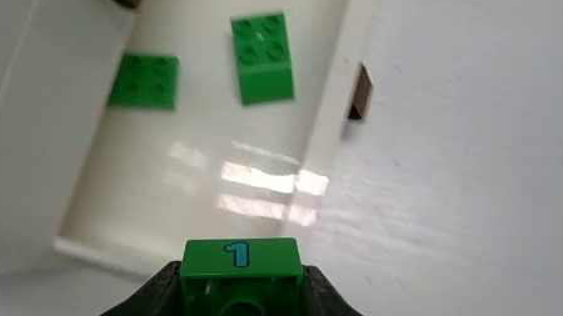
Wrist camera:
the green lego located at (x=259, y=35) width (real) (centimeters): 3.0
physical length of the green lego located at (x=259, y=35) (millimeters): 48
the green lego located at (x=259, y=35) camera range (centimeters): 27.9
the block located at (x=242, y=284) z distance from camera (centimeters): 13.0
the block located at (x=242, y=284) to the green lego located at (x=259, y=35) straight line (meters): 0.193
